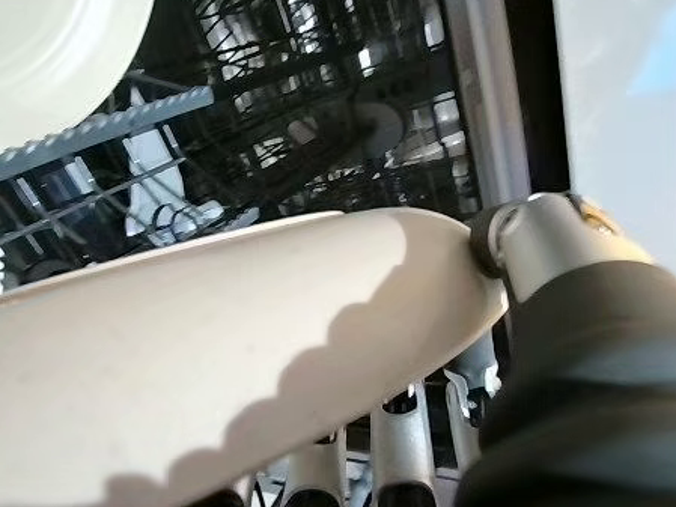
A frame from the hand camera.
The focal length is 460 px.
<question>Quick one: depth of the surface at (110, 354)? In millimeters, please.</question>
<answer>around 75 mm</answer>
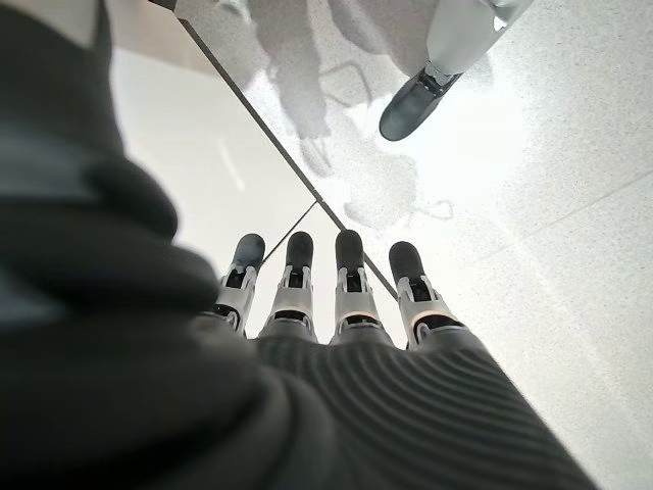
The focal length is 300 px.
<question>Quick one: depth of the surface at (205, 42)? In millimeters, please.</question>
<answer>around 549 mm</answer>
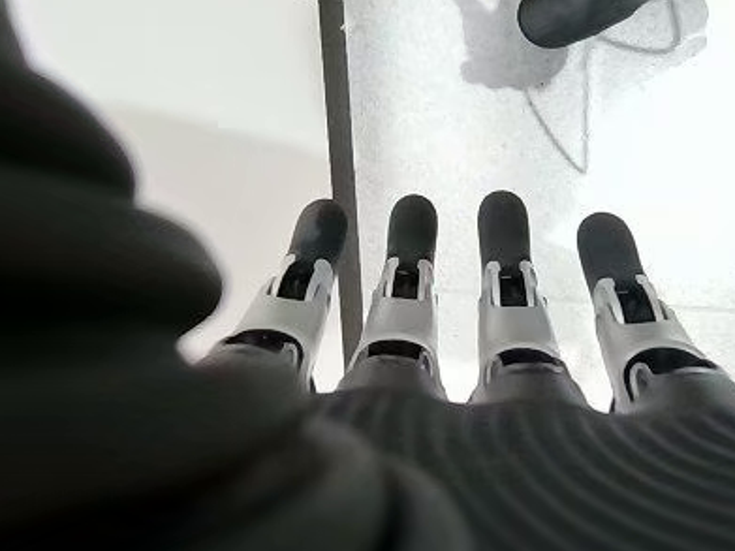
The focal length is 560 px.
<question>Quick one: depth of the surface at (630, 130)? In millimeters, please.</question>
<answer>around 481 mm</answer>
